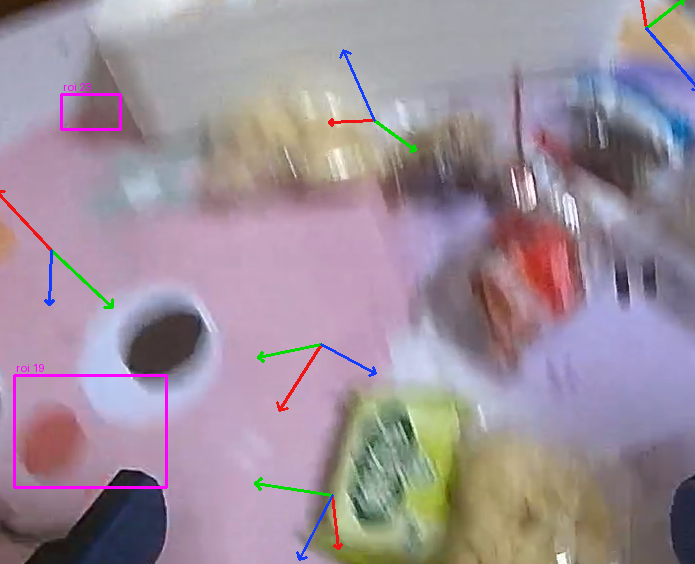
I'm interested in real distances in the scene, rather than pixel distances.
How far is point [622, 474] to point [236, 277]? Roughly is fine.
8 inches

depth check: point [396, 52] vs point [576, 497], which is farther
Point [396, 52]

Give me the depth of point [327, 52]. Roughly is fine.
12 inches

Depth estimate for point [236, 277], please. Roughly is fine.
11 inches

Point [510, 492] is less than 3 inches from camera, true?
Nope

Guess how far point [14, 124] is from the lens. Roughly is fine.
15 inches

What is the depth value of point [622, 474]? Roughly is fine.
8 inches

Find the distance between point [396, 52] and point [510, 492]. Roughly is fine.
9 inches

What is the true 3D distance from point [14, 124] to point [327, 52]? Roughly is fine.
10 inches

